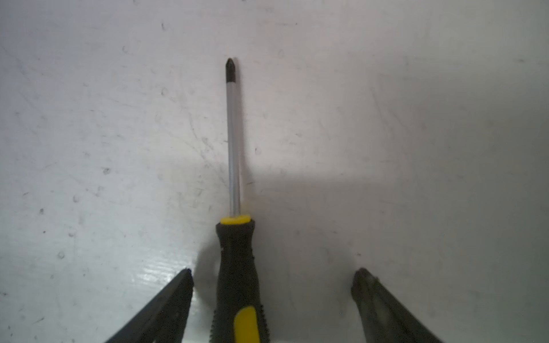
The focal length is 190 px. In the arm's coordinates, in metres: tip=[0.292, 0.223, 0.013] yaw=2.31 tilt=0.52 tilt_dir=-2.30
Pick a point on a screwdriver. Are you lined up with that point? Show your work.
Screwdriver: at (239, 325)
Going straight down, the gripper lands at: (272, 274)
Error right in the picture ≈ -0.012 m
Error up in the picture ≈ -0.010 m
Picture right, in the arm's axes = (cos(yaw), sin(yaw)) = (cos(2.31), sin(2.31)) = (-0.674, 0.739)
Picture up, in the arm's axes = (-sin(yaw), cos(yaw)) = (-0.739, -0.674)
Move = error right * picture right + error up * picture up = -0.012 * (-0.674, 0.739) + (-0.010) * (-0.739, -0.674) = (0.015, -0.002) m
Goal = tip + move = (0.292, 0.223) + (0.015, -0.002) = (0.307, 0.221) m
Length of the move = sqrt(0.015^2 + (-0.002)^2) = 0.015 m
Lined up (within 0.02 m)? 0.015 < 0.02, so yes
